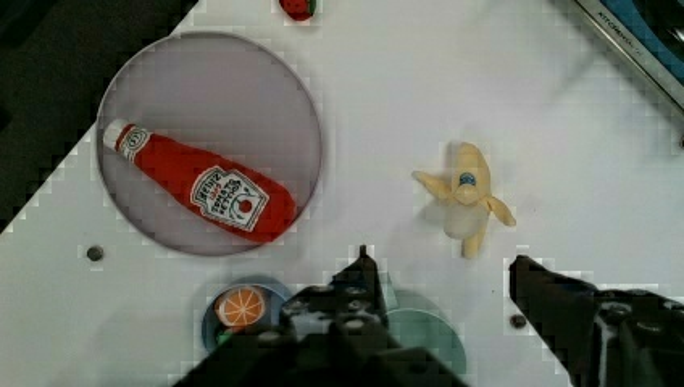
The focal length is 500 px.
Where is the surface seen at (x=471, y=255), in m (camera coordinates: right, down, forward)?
(0.140, 0.079, 0.576)

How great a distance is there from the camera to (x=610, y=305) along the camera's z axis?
12.7 centimetres

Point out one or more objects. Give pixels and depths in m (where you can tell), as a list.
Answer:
- white desk (387,104)
- round grey plate (162,73)
- banana (468,195): 0.562 m
- red ketchup bottle (197,186)

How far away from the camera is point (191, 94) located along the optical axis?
560 mm

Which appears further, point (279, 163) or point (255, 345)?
point (279, 163)

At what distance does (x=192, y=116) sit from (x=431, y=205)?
0.29 metres

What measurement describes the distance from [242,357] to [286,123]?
1.588 feet

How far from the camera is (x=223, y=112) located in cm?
56.3

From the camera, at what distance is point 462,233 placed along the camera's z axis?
0.57 m

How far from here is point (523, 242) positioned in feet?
1.90

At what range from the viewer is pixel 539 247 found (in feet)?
1.90

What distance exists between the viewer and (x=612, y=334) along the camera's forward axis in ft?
0.39

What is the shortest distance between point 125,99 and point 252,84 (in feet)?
0.46

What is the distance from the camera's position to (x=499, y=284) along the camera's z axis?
0.58 meters

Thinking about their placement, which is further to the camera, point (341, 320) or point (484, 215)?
point (484, 215)

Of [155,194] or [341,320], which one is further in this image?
[155,194]

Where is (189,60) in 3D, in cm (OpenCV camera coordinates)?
(-18.0, -14.2, 55.8)
